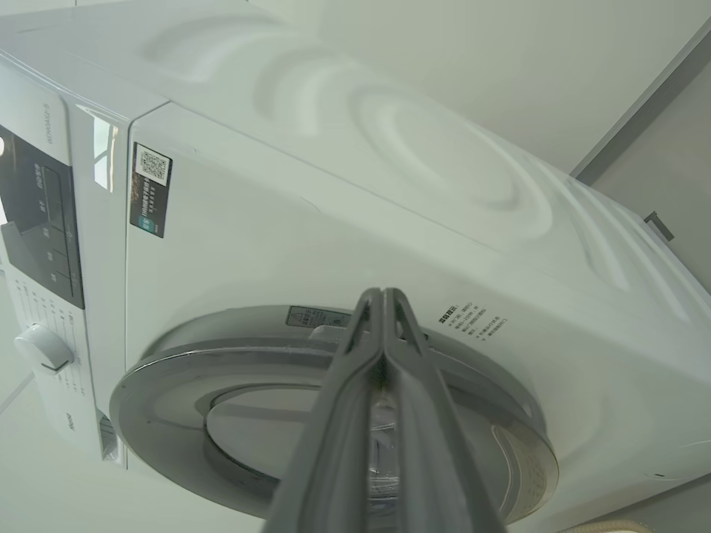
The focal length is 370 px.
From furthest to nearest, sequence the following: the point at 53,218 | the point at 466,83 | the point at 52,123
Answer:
the point at 466,83
the point at 53,218
the point at 52,123

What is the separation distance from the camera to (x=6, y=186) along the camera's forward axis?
0.247 meters

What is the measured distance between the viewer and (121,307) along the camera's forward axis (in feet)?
0.973

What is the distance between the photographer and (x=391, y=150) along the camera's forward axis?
310mm

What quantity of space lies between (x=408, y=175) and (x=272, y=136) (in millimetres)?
111

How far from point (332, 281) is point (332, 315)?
0.032 m

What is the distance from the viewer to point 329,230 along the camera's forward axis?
22.6cm

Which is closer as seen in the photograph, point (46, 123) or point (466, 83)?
point (46, 123)

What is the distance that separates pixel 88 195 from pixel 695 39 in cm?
81.8

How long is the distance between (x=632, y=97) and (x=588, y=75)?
88mm

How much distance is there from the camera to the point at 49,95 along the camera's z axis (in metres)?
0.192

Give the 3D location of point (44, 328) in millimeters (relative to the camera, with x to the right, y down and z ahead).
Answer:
(-292, 58, 348)

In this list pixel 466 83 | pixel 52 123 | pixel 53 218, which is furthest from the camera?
pixel 466 83

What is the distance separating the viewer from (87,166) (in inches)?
8.55

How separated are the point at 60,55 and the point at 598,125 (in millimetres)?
754

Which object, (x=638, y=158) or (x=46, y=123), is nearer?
(x=46, y=123)

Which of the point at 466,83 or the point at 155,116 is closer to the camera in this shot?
the point at 155,116

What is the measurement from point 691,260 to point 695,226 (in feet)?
0.215

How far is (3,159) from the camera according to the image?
232 mm

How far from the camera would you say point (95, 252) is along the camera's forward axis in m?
0.263

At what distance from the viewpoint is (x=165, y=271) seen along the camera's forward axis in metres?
0.262

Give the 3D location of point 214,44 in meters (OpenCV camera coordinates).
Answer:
(-0.113, -0.178, 0.294)

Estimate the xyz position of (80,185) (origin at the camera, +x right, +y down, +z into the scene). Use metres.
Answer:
(-0.169, -0.050, 0.227)
